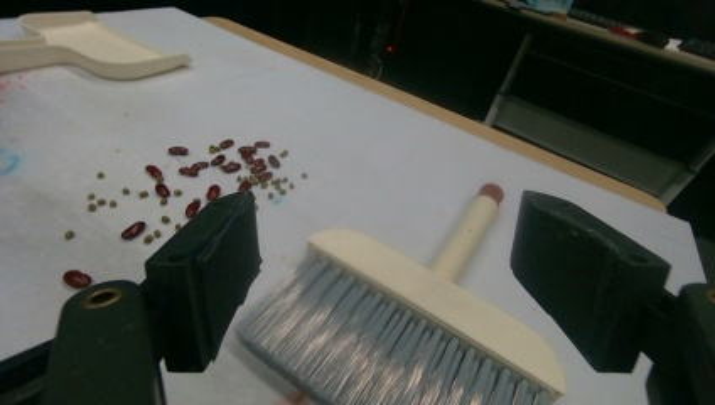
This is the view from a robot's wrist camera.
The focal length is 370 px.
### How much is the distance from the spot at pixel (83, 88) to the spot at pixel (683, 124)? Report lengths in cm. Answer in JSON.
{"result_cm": 176.2}

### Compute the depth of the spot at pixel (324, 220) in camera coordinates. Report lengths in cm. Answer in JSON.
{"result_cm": 28.0}

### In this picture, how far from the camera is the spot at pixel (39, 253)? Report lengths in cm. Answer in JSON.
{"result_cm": 20.9}

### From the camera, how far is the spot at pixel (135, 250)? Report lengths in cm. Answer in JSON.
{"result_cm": 22.4}

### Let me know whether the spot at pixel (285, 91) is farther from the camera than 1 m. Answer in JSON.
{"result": false}

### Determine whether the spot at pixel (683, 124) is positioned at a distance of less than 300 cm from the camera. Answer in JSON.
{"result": true}

